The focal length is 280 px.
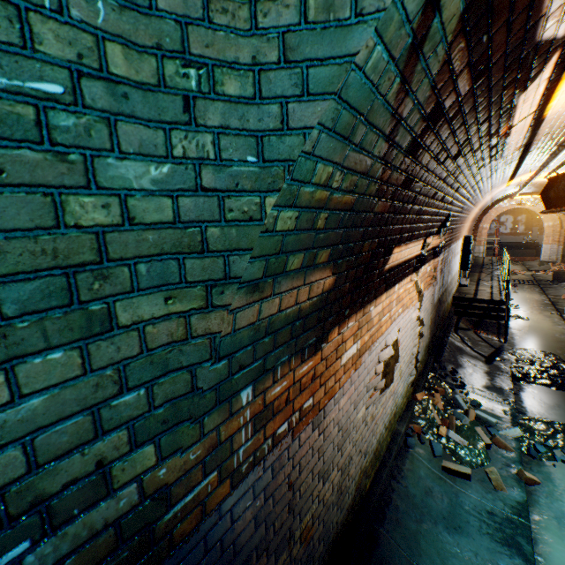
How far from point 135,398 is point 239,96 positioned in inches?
37.9

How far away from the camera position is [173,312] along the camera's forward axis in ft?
2.92

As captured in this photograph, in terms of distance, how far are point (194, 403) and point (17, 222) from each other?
0.70 meters

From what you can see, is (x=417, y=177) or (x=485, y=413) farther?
(x=485, y=413)

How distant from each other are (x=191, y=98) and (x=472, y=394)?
21.8 feet

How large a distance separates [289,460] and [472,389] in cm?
557

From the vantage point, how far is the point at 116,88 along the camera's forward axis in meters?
0.73

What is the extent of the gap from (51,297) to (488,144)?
4.01 metres

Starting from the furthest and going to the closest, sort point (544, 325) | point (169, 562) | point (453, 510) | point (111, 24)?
point (544, 325) → point (453, 510) → point (169, 562) → point (111, 24)

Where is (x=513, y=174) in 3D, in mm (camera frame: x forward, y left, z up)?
(7523, -6148, 2880)

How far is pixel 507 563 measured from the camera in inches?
110

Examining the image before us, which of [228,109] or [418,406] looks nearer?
[228,109]

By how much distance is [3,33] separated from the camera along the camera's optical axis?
1.87 ft

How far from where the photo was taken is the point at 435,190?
2.87 meters

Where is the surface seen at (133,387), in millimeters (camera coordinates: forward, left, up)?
(824, 434, -308)

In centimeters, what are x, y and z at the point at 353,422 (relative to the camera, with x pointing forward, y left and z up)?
(247, -62, -122)

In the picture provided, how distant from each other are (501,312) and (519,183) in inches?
221

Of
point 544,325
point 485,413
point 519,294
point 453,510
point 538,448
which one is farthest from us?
point 519,294

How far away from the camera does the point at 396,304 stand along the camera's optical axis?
3.26m

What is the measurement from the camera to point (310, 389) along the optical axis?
1708mm

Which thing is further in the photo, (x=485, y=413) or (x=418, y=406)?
(x=485, y=413)

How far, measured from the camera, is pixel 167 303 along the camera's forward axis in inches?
34.5

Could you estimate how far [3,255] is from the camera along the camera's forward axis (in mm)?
603
